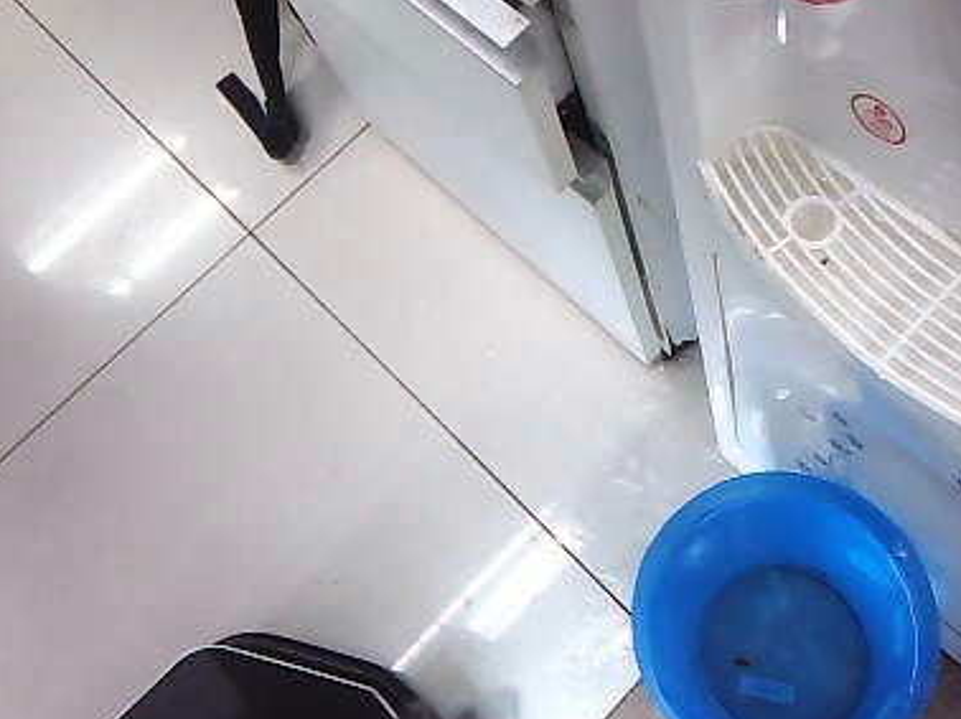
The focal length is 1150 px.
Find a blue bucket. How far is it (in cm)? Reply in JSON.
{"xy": [784, 598], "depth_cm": 91.5}
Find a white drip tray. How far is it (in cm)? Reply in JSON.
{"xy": [908, 298], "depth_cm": 46.9}
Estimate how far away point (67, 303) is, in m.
1.313
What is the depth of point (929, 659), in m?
0.740
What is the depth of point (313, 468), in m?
1.158
